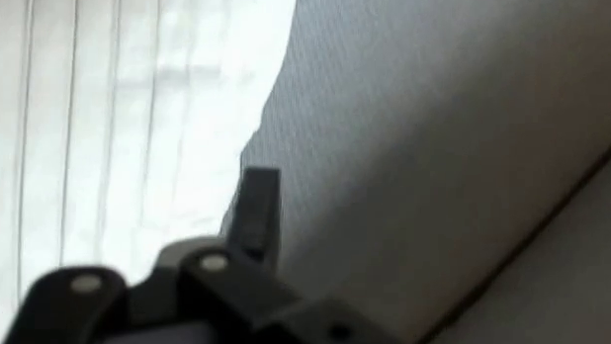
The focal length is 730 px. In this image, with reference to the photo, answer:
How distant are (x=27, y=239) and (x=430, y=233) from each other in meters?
0.274

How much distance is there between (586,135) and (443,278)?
128 millimetres

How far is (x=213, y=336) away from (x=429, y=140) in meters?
0.332

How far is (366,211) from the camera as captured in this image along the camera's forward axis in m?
0.438

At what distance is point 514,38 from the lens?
41.6cm

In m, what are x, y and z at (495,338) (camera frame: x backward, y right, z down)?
(-0.455, 0.119, 0.104)

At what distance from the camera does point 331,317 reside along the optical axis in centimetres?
9.6

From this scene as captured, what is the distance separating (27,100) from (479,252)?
0.317 m

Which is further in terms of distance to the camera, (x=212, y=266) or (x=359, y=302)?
(x=359, y=302)

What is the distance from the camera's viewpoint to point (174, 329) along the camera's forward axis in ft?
0.373

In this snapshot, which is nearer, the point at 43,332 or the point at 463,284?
the point at 43,332

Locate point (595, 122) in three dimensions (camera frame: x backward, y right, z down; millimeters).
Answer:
(-451, 183, -32)

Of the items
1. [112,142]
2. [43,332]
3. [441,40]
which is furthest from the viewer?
[441,40]

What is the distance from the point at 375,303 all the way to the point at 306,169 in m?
0.105

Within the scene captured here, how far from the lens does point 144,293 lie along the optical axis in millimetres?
118

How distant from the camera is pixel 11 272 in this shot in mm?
240

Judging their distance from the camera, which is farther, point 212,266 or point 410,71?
point 410,71

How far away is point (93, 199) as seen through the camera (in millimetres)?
240

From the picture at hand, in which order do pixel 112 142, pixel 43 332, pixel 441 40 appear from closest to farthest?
pixel 43 332, pixel 112 142, pixel 441 40

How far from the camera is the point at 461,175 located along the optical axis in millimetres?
443

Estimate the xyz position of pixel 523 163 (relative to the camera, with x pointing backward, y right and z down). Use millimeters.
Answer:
(-450, 136, -5)

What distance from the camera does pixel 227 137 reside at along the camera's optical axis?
0.823 ft

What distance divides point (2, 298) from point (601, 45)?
1.167 ft
